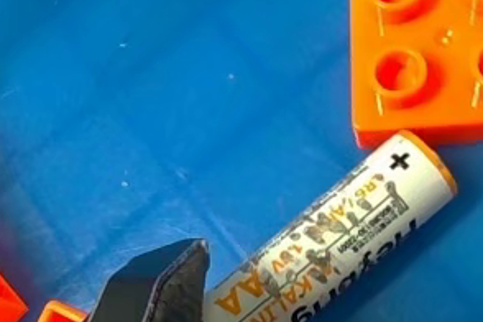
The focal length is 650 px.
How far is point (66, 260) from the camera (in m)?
0.126
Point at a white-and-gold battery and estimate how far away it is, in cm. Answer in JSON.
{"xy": [326, 257], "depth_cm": 10.2}
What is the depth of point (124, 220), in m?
0.125
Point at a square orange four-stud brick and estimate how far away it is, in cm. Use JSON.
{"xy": [449, 46], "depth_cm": 10.9}
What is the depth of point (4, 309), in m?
0.117
